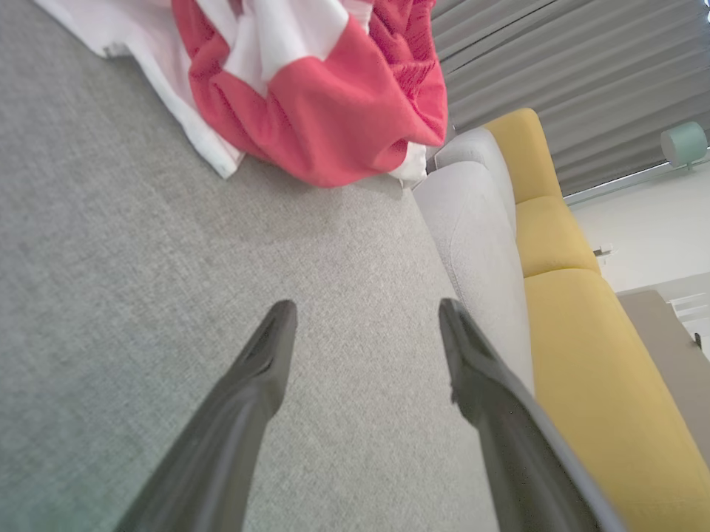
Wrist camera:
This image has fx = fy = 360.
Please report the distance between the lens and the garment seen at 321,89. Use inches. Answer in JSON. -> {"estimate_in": 5.1}
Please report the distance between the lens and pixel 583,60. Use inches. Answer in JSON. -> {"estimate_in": 113.1}
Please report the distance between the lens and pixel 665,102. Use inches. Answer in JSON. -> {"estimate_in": 110.2}
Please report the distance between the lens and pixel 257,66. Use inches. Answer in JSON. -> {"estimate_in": 5.0}
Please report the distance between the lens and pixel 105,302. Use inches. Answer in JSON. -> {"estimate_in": 4.5}
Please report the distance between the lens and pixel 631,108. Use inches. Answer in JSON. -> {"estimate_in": 113.8}
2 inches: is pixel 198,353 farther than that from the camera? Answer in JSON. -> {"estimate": true}
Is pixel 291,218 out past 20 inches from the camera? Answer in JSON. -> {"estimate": false}
